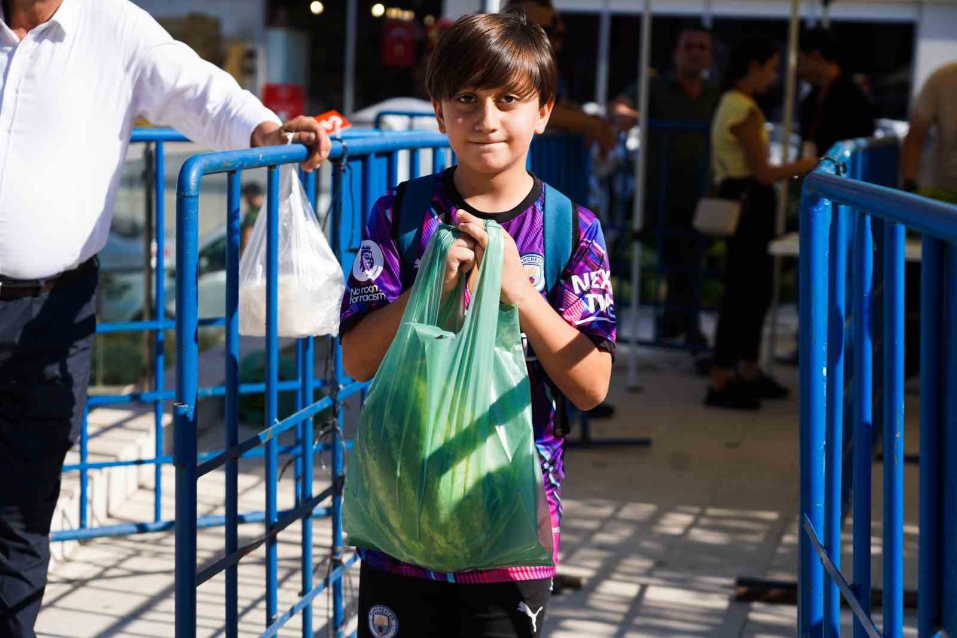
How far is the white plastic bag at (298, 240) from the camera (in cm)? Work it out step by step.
Edge pixels: (291, 164), (291, 337)
Physical size ≈ 37.8 cm
Apparent size = 337 - 164 = 173 px
Focal length ≈ 1240 px
Distance = focal length · physical size / apparent size = 1240 · 37.8 / 173 = 270.9 cm
